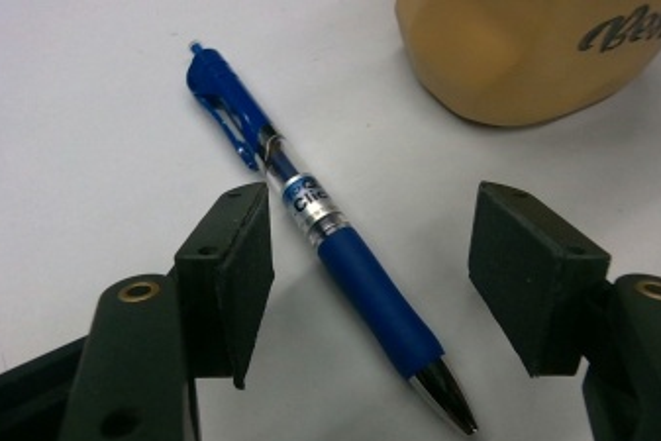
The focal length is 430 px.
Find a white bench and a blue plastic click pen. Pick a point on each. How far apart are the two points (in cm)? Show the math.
White bench: pixel (46, 126), depth ~ 14.7 cm
Blue plastic click pen: pixel (340, 244), depth ~ 10.7 cm
Offset across the image ~ 11.0 cm
Depth offset = 14.7 - 10.7 = 4.0 cm
Total distance = sqrt(offset across the image**2 + depth offset**2) = sqrt(11.0**2 + 4.0**2) = 11.7 cm
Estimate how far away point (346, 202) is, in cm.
12.4
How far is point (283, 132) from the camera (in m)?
0.139
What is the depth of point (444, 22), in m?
0.115
